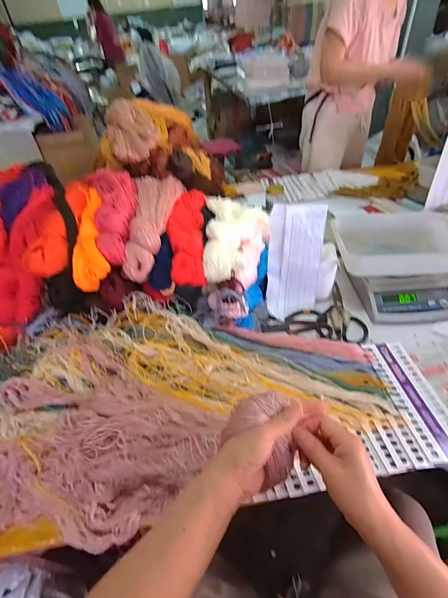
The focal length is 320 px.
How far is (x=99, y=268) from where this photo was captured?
24.00 inches

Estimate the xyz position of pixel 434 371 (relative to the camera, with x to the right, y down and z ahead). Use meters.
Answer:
(0.407, 0.141, 0.611)

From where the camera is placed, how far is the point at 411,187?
1.172 m

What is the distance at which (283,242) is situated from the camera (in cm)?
71.5

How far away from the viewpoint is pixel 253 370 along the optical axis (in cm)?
58.9

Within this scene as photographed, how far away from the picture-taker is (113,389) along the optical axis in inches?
21.65

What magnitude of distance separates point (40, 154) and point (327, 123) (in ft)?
6.162

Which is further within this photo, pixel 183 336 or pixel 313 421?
pixel 183 336

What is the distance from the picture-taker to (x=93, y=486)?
0.467 meters

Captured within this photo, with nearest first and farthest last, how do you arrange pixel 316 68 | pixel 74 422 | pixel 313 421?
1. pixel 313 421
2. pixel 74 422
3. pixel 316 68

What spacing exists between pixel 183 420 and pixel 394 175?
126.7 cm

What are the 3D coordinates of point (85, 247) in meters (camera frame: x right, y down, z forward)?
(-0.267, -0.100, 0.609)

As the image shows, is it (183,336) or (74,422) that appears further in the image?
(183,336)

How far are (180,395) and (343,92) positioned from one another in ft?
4.345

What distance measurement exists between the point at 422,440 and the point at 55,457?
590 millimetres

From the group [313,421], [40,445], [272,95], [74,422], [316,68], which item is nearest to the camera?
[313,421]

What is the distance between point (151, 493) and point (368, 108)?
5.140ft

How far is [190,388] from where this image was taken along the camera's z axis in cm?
58.4

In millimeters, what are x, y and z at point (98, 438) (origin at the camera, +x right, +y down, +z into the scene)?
(-187, 207, 470)

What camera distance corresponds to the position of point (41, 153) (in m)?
2.141

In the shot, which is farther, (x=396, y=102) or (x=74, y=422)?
(x=396, y=102)

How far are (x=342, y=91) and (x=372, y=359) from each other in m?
1.141

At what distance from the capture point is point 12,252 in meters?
0.629
